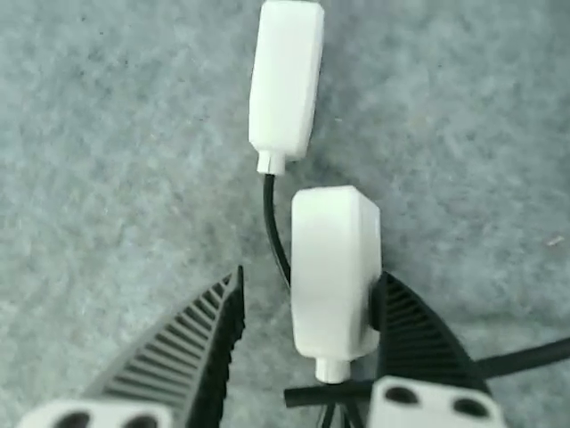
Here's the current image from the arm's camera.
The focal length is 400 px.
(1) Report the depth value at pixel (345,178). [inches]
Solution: 6.1
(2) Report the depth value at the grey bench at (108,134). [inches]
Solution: 6.9
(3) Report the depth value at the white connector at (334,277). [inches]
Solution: 5.0
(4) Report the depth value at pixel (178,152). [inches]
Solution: 6.7
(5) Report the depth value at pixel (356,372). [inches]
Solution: 5.8
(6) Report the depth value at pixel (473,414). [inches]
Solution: 2.9
